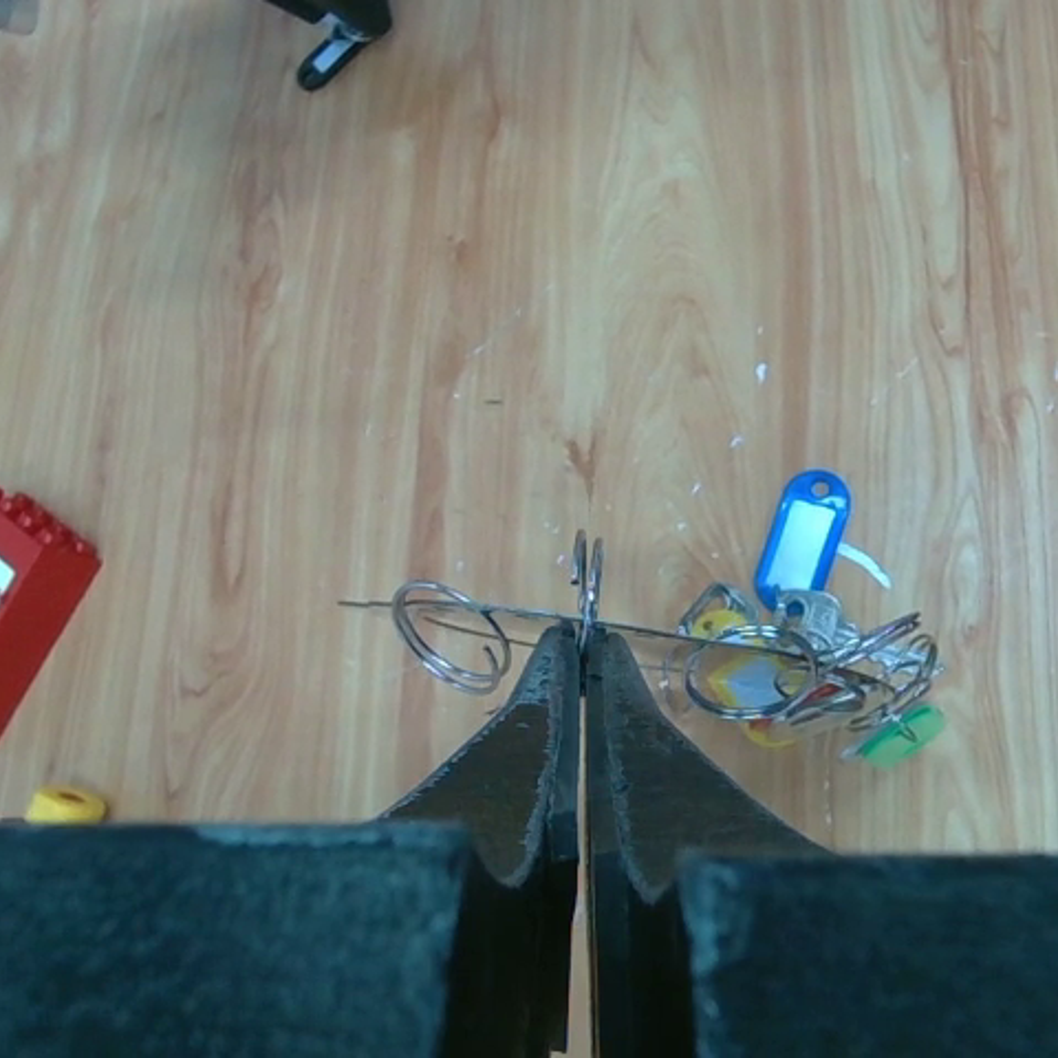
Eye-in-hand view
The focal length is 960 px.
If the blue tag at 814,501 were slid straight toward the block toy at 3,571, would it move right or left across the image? left
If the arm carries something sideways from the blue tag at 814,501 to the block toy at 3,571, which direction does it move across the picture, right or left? left
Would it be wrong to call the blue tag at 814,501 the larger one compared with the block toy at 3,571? yes
